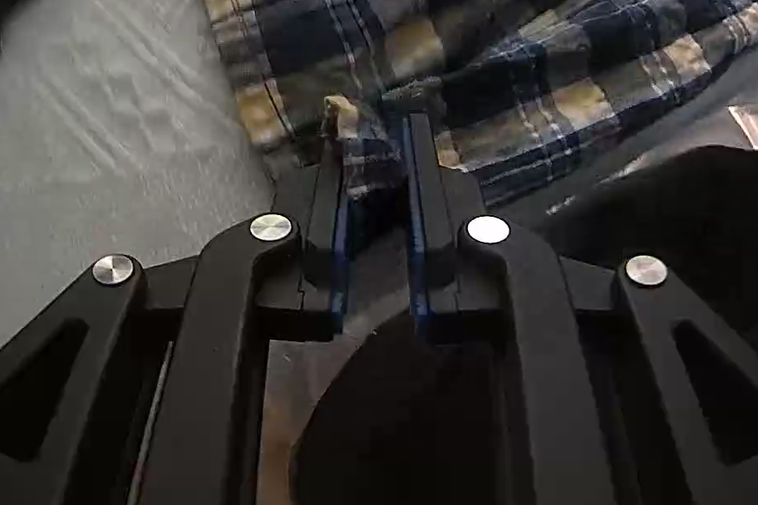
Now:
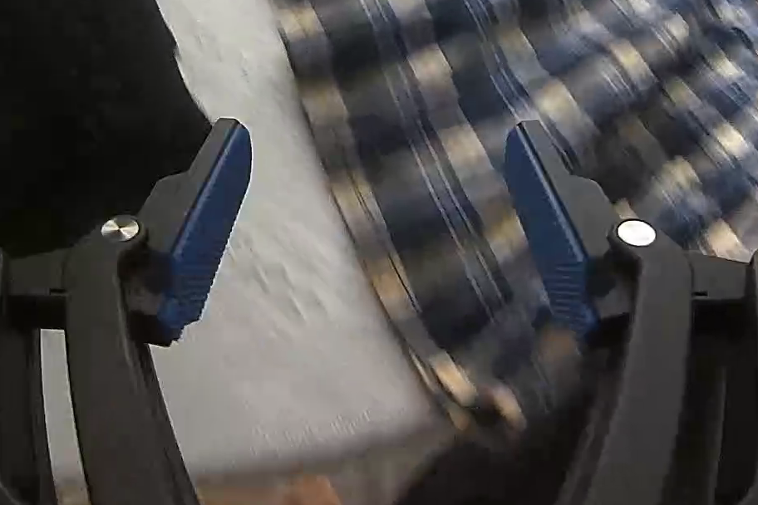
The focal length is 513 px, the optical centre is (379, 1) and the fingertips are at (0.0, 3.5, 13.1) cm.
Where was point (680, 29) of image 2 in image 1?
out of view
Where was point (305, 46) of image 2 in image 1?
out of view
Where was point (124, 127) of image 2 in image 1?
out of view
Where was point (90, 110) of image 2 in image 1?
out of view
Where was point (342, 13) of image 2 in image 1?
out of view
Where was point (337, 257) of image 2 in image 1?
[200, 70]
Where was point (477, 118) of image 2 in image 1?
out of view
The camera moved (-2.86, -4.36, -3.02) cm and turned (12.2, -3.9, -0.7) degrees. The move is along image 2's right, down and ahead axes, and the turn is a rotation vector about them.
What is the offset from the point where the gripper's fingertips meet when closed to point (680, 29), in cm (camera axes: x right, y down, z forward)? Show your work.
Match in image 1: out of view, so can't triangulate
Estimated depth ≈ 24.7 cm
Right of the camera ≈ 16.6 cm
Down from the camera ≈ 1.5 cm
Offset = (right, down, depth) - fingertips = (16.6, 1.5, 24.7) - (0.0, 3.5, 13.1) = (16.6, -2.0, 11.6) cm
Would the fingertips close on that exact spot? no
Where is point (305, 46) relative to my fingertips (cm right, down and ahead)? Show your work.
Match in image 1: out of view, so can't triangulate
Estimated depth ≈ 22.1 cm
Right of the camera = (x - centre x) · depth / focal length = (305 - 379) · 22.1 / 513 = -3.2 cm
Down from the camera = (y - centre y) · depth / focal length = (46 - 1) · 22.1 / 513 = 1.9 cm
Offset = (right, down, depth) - fingertips = (-3.2, 1.9, 22.1) - (0.0, 3.5, 13.1) = (-3.2, -1.6, 9.0) cm
Would the fingertips close on that exact spot? no
